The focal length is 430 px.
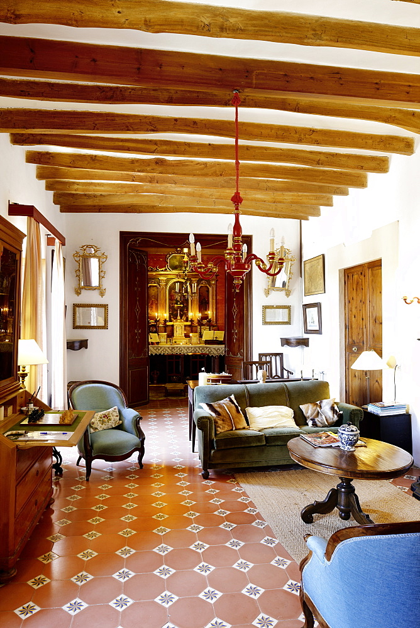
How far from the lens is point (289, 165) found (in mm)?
6156

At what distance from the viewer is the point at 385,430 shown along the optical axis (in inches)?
193

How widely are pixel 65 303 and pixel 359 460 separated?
228 inches

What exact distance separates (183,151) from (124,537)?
423 cm

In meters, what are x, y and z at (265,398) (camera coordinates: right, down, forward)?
(0.68, 1.05, 5.35)

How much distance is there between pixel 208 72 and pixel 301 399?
379 centimetres

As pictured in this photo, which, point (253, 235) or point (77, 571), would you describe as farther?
point (253, 235)

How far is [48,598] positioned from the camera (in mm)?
2637

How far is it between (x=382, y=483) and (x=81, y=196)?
247 inches

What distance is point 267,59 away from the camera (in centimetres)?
346

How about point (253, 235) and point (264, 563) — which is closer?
point (264, 563)

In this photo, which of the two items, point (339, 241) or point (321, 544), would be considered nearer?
point (321, 544)

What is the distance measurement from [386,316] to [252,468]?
8.44 ft

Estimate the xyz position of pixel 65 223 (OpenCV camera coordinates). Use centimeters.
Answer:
(-273, -170, 816)

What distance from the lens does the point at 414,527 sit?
1.50 m

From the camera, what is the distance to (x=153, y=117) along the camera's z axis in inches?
178

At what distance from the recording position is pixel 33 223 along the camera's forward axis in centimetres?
488

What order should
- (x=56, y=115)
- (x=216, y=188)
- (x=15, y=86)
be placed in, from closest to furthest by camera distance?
(x=15, y=86) → (x=56, y=115) → (x=216, y=188)

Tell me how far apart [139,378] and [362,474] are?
20.3 ft

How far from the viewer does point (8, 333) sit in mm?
3561

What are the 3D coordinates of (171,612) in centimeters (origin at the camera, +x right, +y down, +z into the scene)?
(-22, 173, 250)

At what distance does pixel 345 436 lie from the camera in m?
3.50

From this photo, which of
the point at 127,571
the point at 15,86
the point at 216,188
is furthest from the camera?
the point at 216,188
